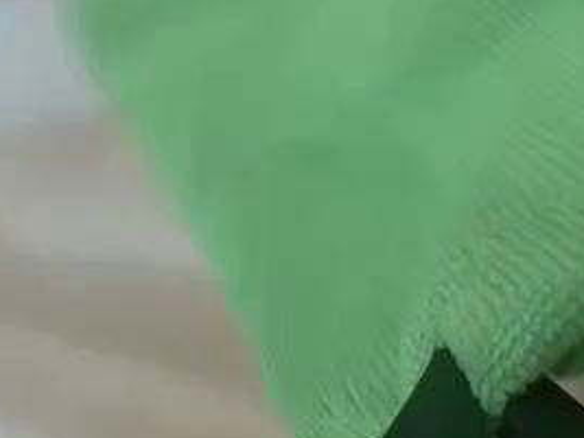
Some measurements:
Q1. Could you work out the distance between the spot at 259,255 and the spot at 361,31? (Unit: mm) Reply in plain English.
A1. The distance separating the spot at 259,255 and the spot at 361,31 is roughly 70 millimetres.

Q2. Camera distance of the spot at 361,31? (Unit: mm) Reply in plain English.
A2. The camera is separated from the spot at 361,31 by 185 millimetres.

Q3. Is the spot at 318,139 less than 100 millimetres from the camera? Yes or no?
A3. No.

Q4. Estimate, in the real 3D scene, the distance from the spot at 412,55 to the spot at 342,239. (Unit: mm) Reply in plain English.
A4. The distance of the spot at 412,55 from the spot at 342,239 is about 51 millimetres.

